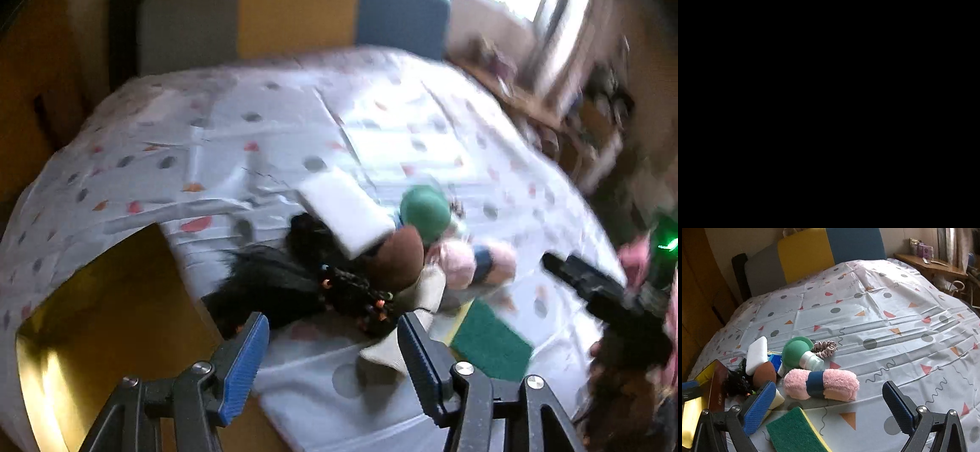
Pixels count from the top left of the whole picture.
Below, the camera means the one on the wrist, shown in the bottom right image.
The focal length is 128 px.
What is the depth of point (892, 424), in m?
0.146
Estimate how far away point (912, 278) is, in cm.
38.6
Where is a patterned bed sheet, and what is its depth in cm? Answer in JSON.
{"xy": [892, 327], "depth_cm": 27.8}
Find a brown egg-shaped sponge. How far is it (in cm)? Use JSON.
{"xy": [764, 372], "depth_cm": 21.4}
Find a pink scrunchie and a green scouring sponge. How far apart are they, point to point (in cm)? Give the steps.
Pink scrunchie: at (825, 348), depth ≈ 27.3 cm
Green scouring sponge: at (799, 437), depth ≈ 14.0 cm
Gap in the image plane ≈ 12.6 cm
Depth gap = 27.3 − 14.0 = 13.3 cm
Total distance = √(gap in the image plane² + depth gap²) = √(12.6² + 13.3²) = 18.3 cm
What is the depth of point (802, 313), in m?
0.419
